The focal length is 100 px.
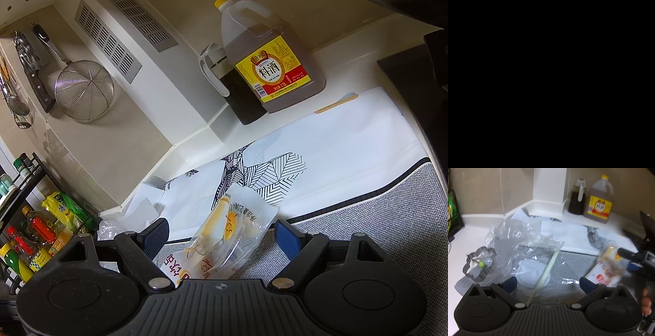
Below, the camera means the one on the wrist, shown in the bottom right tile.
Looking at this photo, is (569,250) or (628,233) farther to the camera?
(628,233)

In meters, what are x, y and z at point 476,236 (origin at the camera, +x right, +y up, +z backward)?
(-0.267, 0.068, -0.280)

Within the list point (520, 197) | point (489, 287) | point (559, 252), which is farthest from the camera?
point (520, 197)

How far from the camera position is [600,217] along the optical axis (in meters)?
0.416

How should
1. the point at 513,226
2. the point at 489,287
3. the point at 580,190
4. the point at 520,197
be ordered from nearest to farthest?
the point at 489,287, the point at 513,226, the point at 520,197, the point at 580,190

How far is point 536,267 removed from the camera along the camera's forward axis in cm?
19.6

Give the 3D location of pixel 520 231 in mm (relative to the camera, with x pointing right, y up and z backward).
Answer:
(-57, 46, -184)

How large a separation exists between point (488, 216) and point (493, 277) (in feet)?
0.805

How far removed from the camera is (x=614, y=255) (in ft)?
0.701

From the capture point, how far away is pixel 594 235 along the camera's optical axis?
11.61 inches

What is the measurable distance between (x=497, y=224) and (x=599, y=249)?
1.103ft

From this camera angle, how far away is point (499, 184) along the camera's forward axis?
0.652 feet

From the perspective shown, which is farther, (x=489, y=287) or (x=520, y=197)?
(x=520, y=197)

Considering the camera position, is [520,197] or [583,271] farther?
[520,197]

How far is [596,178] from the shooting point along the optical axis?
14.19 inches

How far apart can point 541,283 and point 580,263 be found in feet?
0.336

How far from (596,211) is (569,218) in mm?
150

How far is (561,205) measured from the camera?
0.412 meters

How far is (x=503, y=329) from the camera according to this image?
35mm

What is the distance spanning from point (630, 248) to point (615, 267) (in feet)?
0.536

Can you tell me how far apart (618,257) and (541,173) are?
0.452 metres

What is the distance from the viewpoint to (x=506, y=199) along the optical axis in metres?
0.249

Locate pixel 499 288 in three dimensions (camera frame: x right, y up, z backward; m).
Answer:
(-0.049, -0.034, -0.082)
